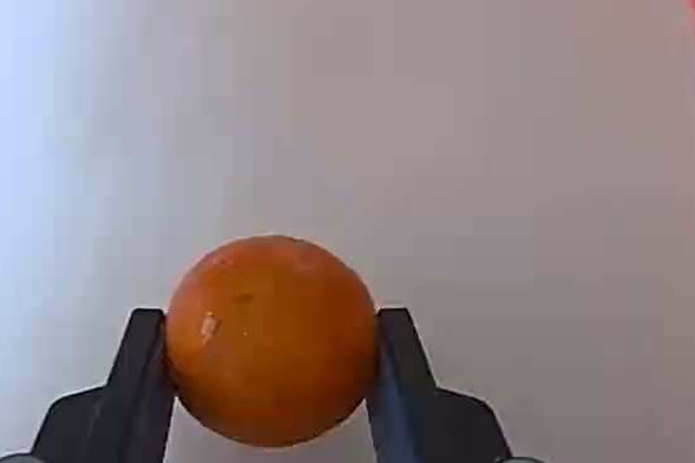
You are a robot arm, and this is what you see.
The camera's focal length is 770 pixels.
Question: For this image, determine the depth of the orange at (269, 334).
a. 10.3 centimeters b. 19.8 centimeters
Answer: a

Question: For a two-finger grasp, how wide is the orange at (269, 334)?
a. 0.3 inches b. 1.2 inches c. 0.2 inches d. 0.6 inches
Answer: b

